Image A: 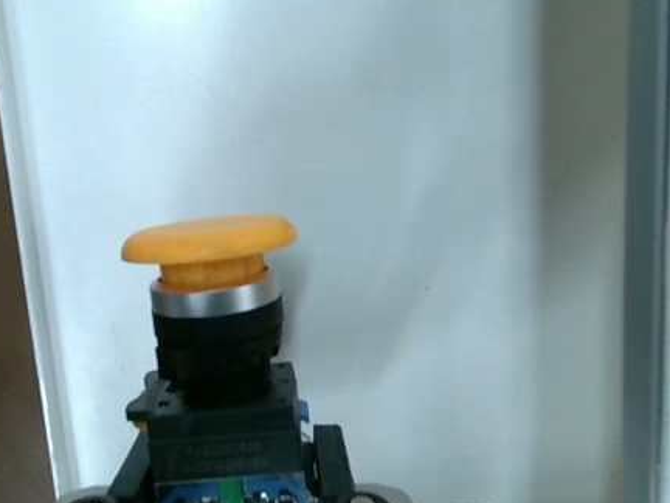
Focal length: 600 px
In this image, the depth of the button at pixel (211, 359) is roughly 128 mm.
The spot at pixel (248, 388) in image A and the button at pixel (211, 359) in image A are 11 mm apart.
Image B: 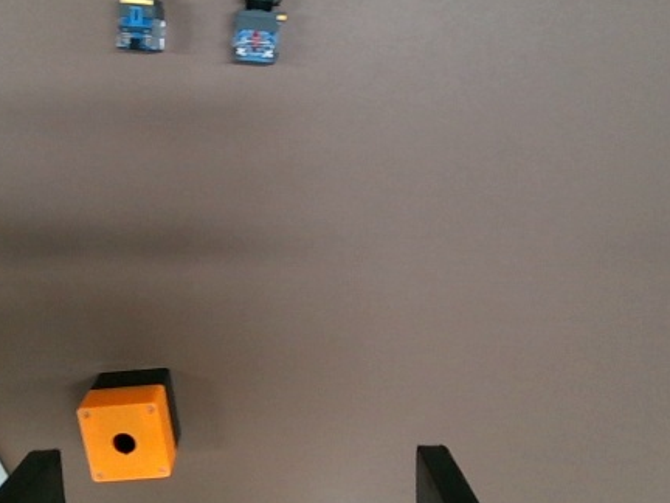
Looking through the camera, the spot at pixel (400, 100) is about 511 mm away.
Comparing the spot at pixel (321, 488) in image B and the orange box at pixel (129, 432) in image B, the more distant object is the spot at pixel (321, 488) in image B.
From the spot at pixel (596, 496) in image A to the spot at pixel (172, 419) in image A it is 170 mm.
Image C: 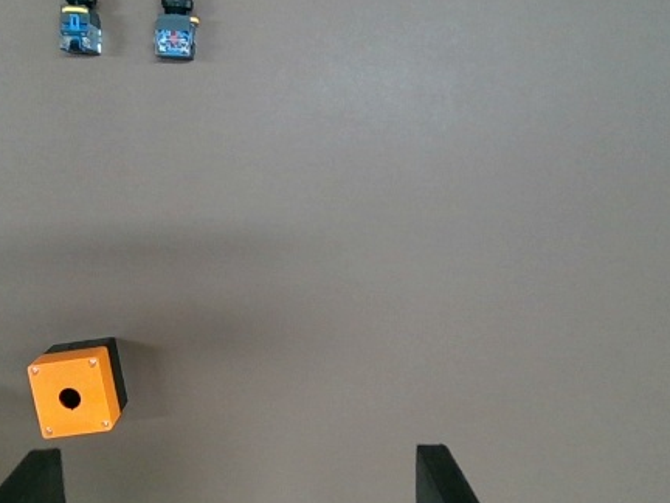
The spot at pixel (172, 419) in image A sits 124 mm from the camera.
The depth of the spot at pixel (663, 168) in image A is 117 mm.
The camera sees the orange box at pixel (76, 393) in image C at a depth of 581 mm.
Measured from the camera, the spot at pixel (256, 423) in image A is 126 mm away.
